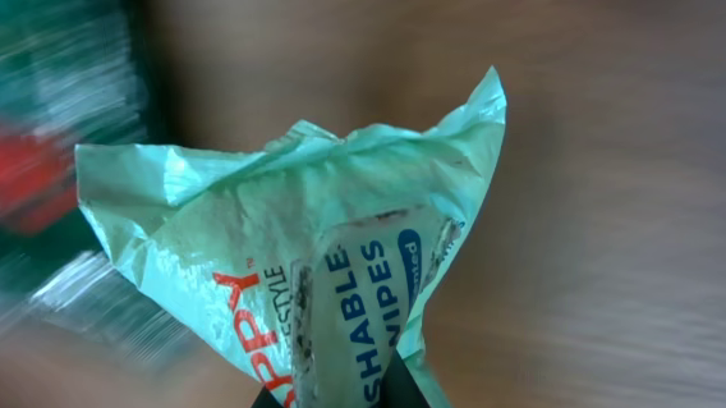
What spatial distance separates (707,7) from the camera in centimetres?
10.3

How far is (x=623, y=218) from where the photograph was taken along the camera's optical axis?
0.428ft

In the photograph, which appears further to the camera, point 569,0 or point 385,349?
point 569,0

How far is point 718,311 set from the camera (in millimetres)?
138

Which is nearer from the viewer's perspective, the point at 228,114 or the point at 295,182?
the point at 295,182

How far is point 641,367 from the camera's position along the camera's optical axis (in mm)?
154

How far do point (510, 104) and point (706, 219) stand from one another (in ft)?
0.22

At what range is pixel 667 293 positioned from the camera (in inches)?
5.46

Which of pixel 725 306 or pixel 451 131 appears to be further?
pixel 725 306

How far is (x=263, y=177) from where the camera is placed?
0.09 m

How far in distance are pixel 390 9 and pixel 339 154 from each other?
51 mm

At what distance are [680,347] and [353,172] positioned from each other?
0.14 metres

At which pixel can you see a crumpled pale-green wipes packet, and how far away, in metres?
(324, 266), 0.070 metres

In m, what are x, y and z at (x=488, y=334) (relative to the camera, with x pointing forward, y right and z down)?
(0.162, 0.048, 0.050)

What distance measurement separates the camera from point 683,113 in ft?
0.38

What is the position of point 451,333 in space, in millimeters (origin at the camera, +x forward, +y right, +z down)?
(166, 35, 51)

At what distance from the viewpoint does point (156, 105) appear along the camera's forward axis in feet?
0.47
